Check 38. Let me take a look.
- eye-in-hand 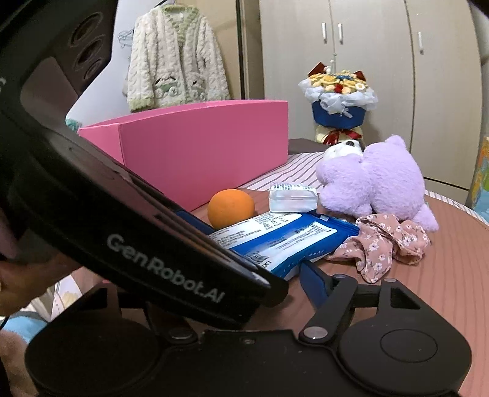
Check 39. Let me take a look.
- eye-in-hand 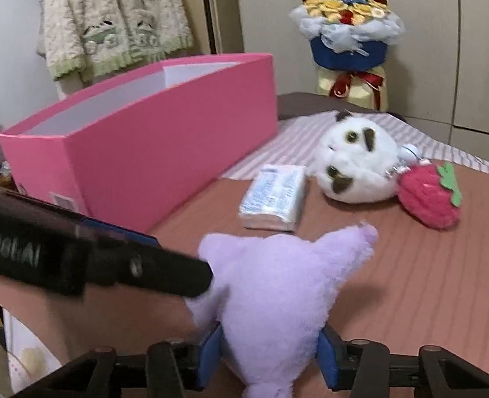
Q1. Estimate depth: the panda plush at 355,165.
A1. 0.238 meters

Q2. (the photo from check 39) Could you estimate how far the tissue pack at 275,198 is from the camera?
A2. 0.253 meters

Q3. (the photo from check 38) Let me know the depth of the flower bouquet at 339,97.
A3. 0.601 meters

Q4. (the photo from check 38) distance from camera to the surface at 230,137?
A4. 0.257 meters

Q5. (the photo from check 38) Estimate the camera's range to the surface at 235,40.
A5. 0.997 meters

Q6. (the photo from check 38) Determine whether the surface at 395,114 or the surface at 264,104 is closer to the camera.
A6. The surface at 264,104

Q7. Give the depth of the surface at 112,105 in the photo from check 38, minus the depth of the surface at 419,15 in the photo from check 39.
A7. 0.504 meters

